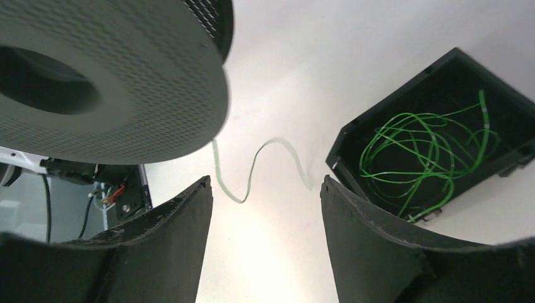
The Euclidean distance from the gripper fingertips to the black tray at [441, 91] is 27.4 cm.
Measured at the fingertips, my distance to the black perforated spool at [134, 43] is 9.1 cm.
